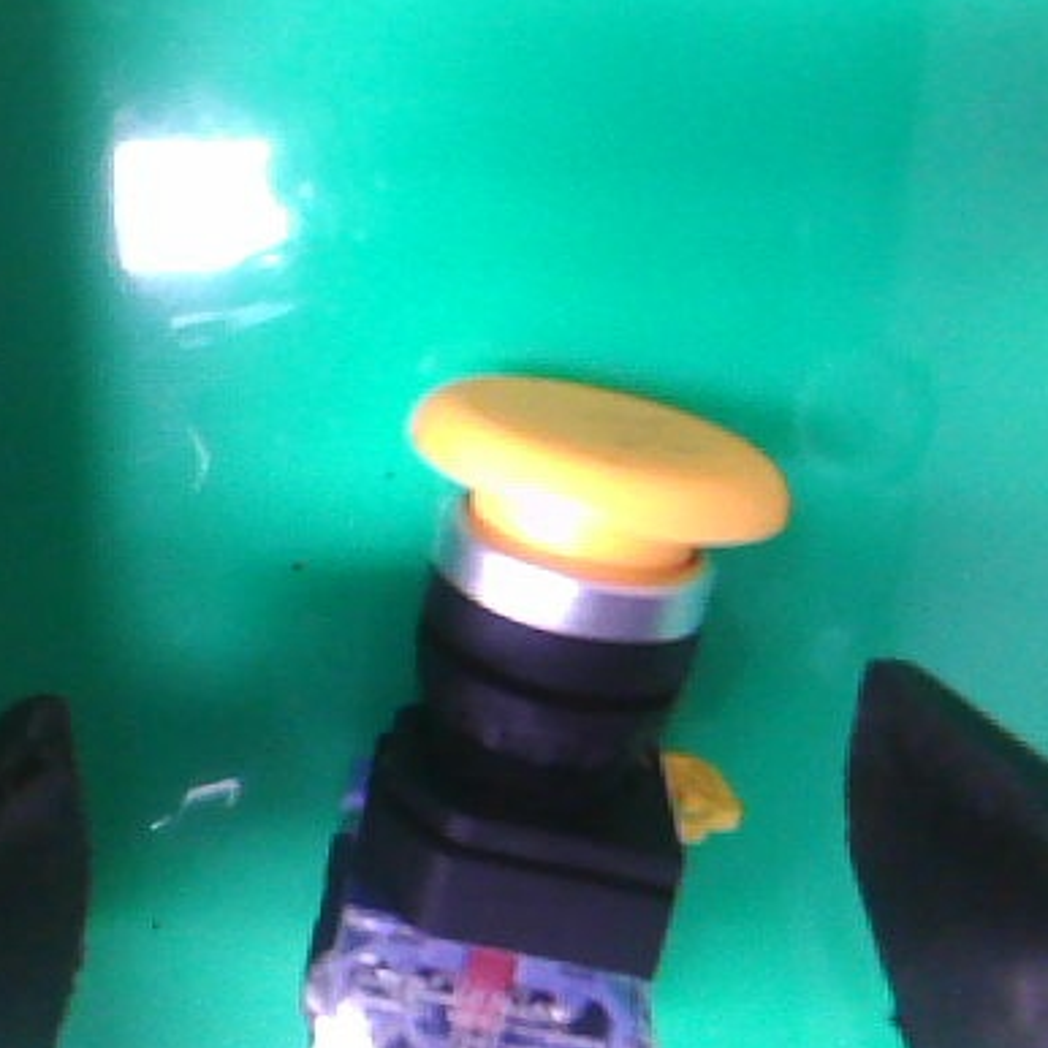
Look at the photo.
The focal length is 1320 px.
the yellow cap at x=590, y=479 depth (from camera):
11.9 cm.
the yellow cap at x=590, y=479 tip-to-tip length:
3.6 cm.
